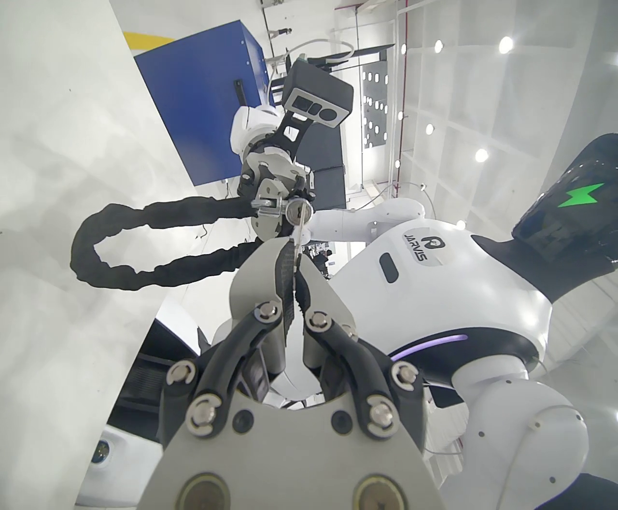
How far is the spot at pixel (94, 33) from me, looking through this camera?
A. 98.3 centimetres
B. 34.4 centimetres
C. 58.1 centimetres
B

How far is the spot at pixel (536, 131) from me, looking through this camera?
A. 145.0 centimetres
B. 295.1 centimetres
B

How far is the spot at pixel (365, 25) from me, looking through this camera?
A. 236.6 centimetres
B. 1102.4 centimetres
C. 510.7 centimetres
C

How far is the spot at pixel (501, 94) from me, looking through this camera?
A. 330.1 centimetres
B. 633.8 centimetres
A

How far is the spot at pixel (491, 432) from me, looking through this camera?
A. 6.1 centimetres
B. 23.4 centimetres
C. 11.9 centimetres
B

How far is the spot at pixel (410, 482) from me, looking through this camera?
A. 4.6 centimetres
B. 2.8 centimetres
A

